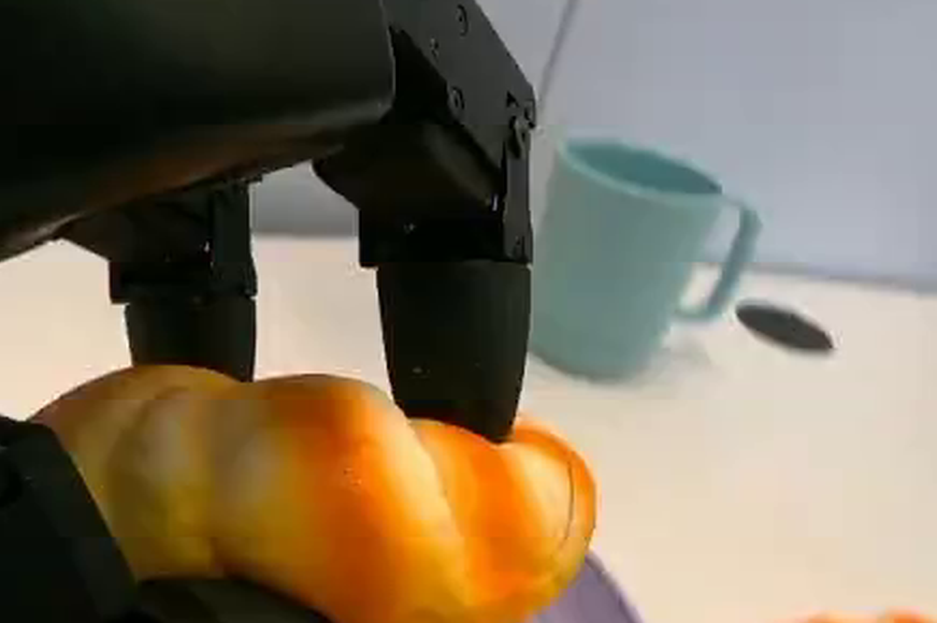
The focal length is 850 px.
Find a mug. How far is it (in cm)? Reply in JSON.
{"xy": [632, 213], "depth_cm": 34.3}
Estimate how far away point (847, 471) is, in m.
0.372
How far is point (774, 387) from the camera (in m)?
0.425
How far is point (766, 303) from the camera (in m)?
0.514
